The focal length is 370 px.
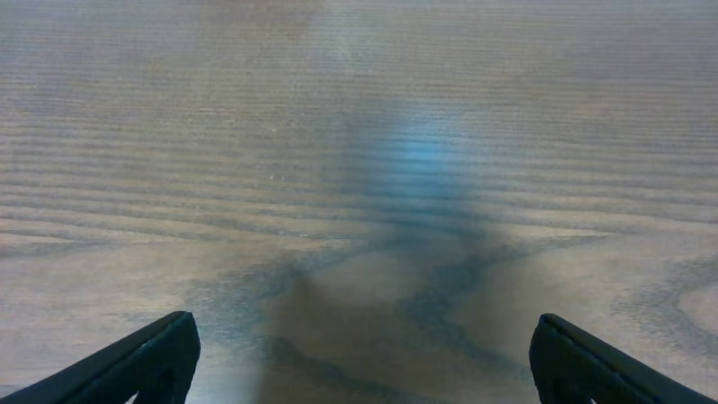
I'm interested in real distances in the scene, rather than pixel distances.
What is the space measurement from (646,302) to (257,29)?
26.7cm

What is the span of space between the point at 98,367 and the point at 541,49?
269mm

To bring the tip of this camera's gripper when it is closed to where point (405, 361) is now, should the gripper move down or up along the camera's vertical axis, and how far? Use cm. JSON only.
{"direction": "down", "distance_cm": 3.5}

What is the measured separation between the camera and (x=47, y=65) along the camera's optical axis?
8.77 inches

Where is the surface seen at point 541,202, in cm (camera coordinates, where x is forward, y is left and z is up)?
(18.9, -9.4, 0.0)

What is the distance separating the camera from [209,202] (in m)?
0.186

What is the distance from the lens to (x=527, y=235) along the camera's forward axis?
0.182 metres

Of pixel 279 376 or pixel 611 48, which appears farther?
pixel 611 48

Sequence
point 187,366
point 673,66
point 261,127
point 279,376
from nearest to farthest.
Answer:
point 187,366 → point 279,376 → point 261,127 → point 673,66

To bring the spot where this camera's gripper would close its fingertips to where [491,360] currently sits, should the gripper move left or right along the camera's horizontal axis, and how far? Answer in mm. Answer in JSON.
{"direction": "right", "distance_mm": 58}

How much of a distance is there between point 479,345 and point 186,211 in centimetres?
15.4

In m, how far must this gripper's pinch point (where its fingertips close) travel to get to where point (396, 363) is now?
0.072

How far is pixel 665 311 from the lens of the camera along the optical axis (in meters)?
0.167

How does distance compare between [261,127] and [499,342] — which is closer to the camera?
[499,342]

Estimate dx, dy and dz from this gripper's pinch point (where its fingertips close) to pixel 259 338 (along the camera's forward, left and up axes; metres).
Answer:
(0.064, 0.044, -0.026)

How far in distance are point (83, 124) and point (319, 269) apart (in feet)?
0.530

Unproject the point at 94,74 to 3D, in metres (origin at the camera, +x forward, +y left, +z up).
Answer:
(0.221, 0.163, 0.079)

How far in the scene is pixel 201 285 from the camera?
16.9cm

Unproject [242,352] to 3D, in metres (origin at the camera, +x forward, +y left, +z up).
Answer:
(0.157, 0.051, -0.065)

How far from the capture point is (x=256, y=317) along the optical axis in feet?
0.535

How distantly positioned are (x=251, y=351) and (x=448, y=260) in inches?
3.86

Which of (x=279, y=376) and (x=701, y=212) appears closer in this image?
(x=279, y=376)

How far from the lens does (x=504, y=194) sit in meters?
0.191

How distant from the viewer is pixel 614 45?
9.36 inches

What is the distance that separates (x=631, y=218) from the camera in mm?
186

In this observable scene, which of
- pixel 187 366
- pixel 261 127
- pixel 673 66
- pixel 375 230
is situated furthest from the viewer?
pixel 673 66

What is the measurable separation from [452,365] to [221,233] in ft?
0.405
